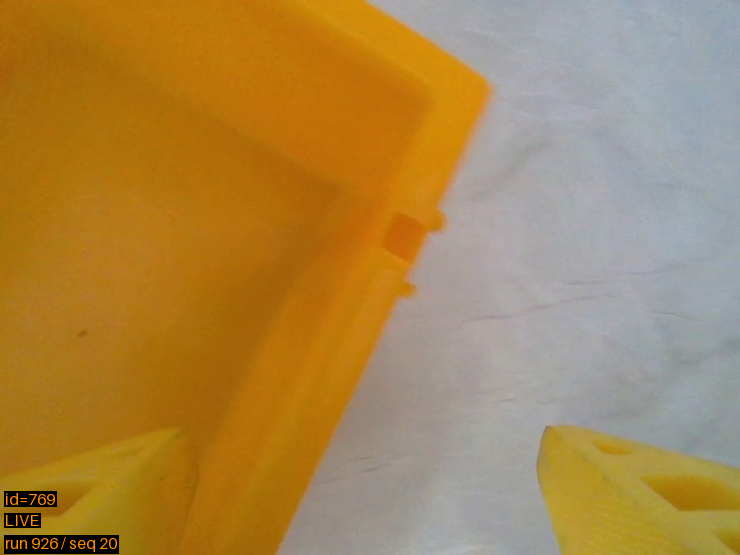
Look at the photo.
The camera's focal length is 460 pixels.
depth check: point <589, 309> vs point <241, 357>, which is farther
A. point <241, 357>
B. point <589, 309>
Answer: B. point <589, 309>
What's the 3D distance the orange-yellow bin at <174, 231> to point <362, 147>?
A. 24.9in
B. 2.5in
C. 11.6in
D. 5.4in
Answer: B. 2.5in
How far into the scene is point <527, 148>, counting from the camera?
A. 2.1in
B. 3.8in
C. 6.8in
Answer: C. 6.8in
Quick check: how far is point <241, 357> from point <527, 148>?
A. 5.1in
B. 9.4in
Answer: A. 5.1in
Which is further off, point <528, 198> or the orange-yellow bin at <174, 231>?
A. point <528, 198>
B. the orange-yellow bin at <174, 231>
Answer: A. point <528, 198>
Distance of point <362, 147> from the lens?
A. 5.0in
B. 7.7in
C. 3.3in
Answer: A. 5.0in
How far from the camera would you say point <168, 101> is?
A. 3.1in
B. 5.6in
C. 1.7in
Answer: B. 5.6in
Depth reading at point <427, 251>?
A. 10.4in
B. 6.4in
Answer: B. 6.4in
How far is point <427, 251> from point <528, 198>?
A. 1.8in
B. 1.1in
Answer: A. 1.8in
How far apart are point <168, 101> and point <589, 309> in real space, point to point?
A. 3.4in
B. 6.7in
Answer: B. 6.7in
